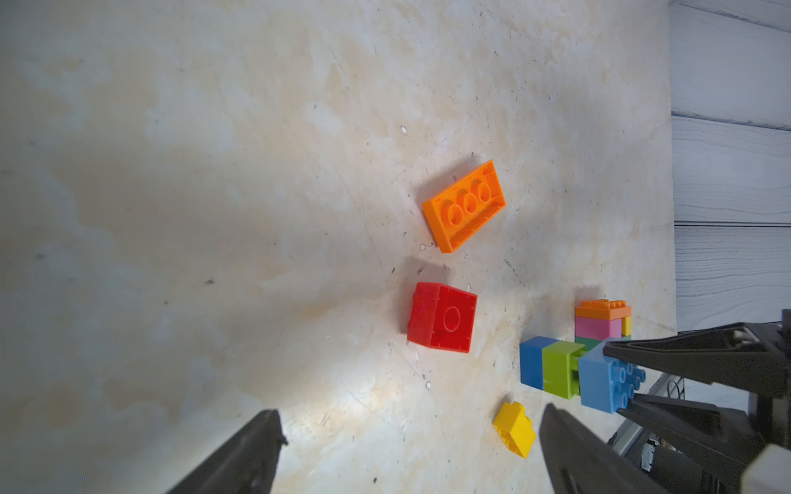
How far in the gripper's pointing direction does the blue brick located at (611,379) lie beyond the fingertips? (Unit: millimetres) The fingertips would draw level with the blue brick located at (611,379) after a forward move of 67 mm.
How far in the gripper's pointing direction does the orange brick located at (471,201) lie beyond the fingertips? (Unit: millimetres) The fingertips would draw level with the orange brick located at (471,201) after a forward move of 112 mm.
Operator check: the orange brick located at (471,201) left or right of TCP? Compared with the jaws, the orange brick located at (471,201) is off to the right.
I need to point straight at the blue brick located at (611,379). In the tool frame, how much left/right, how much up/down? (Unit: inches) To line the gripper up with the blue brick located at (611,379) in its own frame, it should move 5.3 in to the right and 2.3 in down.
